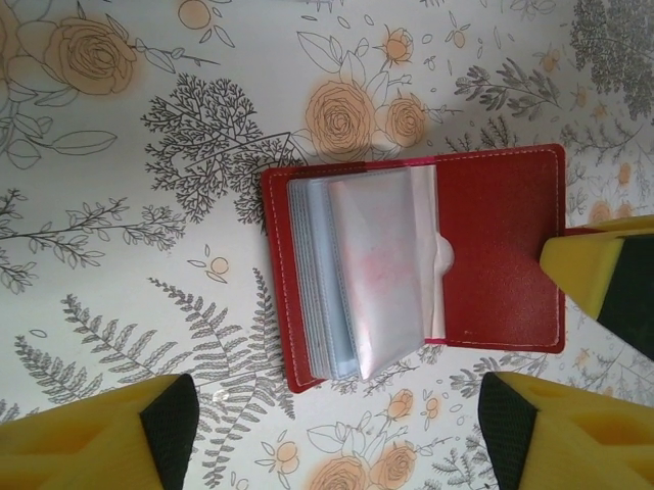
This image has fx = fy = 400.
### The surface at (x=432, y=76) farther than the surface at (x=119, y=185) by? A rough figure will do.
7 centimetres

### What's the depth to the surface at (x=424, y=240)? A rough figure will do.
21 centimetres

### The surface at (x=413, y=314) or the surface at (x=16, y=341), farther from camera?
the surface at (x=413, y=314)

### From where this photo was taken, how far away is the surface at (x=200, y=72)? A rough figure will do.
16 centimetres

